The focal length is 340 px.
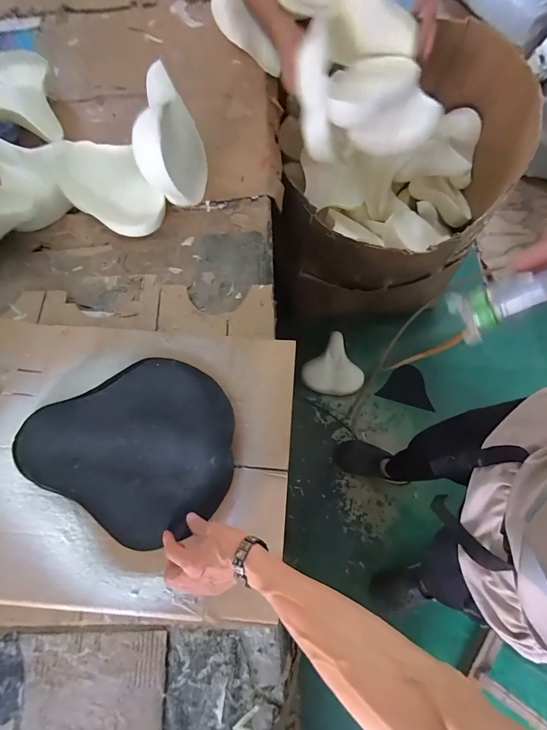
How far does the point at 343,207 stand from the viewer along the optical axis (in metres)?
1.19

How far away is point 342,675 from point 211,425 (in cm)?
36.7

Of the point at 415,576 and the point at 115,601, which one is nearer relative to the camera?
the point at 115,601

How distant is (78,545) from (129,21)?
1.44 meters

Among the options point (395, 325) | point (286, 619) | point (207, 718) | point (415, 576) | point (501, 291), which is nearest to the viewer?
point (501, 291)

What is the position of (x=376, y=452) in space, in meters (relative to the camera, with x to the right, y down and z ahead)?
(0.376, 0.319, 1.249)

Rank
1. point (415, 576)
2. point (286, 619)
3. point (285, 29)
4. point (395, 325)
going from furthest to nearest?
point (395, 325) → point (415, 576) → point (285, 29) → point (286, 619)

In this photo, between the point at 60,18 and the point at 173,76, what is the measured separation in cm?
40.7

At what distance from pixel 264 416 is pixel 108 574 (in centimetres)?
36.2

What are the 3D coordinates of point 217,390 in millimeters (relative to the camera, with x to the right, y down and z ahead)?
(-98, 45, 597)

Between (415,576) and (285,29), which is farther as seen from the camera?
(415,576)

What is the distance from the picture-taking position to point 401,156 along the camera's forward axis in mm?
1000

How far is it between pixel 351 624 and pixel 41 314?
769 millimetres

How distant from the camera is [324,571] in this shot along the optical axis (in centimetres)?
120.1

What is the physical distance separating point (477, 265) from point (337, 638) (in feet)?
5.20

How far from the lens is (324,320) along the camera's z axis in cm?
141.0

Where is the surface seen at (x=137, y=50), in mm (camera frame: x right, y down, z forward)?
(-435, -1005, 1094)

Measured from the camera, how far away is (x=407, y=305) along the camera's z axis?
1321 millimetres

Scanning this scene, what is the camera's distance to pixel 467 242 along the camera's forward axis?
42.70 inches

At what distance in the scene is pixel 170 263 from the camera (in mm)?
782

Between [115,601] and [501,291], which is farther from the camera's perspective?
[115,601]

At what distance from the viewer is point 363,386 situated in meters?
1.41

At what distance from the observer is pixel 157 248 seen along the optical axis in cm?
79.6
